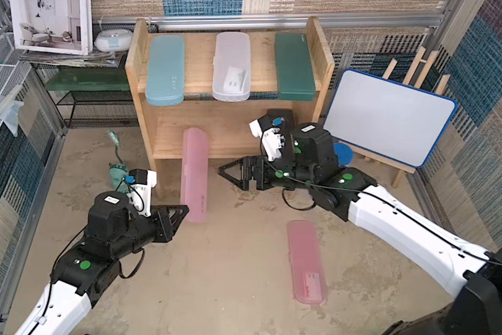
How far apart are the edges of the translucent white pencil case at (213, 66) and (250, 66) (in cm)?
7.6
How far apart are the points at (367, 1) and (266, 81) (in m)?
0.47
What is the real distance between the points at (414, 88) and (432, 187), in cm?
34.3
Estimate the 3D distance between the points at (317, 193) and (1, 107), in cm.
70.2
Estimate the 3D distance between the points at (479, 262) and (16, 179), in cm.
107.1
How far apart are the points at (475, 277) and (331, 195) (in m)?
0.21
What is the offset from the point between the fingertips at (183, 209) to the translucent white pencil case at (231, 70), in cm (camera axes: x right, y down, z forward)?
10.0, -28.7, -4.9
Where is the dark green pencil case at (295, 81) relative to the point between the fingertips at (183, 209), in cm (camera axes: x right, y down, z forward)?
22.8, -26.4, -5.4
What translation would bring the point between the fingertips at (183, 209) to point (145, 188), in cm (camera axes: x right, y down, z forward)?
-7.0, -5.0, -7.0
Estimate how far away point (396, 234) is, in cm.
50.7
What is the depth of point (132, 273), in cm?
65.1
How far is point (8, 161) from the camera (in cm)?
96.9
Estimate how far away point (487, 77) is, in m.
0.84
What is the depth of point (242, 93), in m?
0.67
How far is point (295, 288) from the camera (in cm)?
86.1
